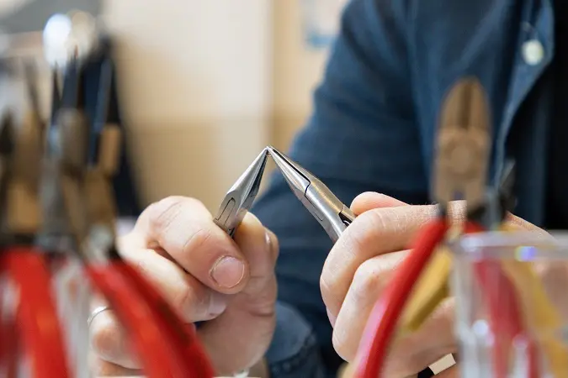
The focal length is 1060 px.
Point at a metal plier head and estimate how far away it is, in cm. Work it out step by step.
Pixel: (17, 179)
Opposite edges: (13, 241), (27, 117)
Apparent span = sqrt((27 - 13)^2 + (241 - 117)^2) = 125 px
Physical span: about 3.9 cm
Distance from the camera = focal length * physical span / apparent span = 1060 * 3.9 / 125 = 33.1 cm
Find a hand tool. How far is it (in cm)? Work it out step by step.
Pixel: (314, 196)
Opposite edges: (269, 146), (344, 229)
Apparent span = sqrt((344 - 269)^2 + (229 - 146)^2) = 112 px
Physical span: about 4.4 cm
Distance from the camera = focal length * physical span / apparent span = 1060 * 4.4 / 112 = 41.6 cm
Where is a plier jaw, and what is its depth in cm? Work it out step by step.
Pixel: (463, 145)
Opposite edges: (468, 78), (468, 209)
Apparent span = 209 - 78 = 131 px
Physical span: about 4.1 cm
Distance from the camera = focal length * physical span / apparent span = 1060 * 4.1 / 131 = 33.2 cm
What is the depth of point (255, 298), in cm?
48.5
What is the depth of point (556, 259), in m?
0.305
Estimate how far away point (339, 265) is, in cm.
41.1
